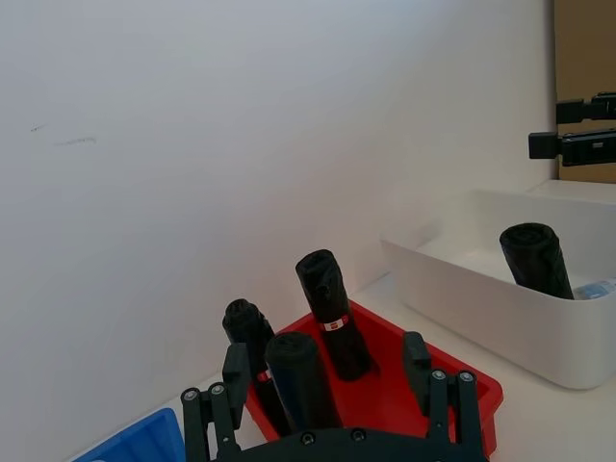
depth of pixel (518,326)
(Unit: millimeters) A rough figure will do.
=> around 372 mm
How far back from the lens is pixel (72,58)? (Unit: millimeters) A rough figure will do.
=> around 397 mm
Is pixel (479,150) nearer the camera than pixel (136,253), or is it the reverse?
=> pixel (136,253)
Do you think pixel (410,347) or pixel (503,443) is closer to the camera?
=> pixel (410,347)
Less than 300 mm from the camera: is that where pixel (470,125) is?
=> no
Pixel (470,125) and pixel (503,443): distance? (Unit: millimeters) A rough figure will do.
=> around 535 mm
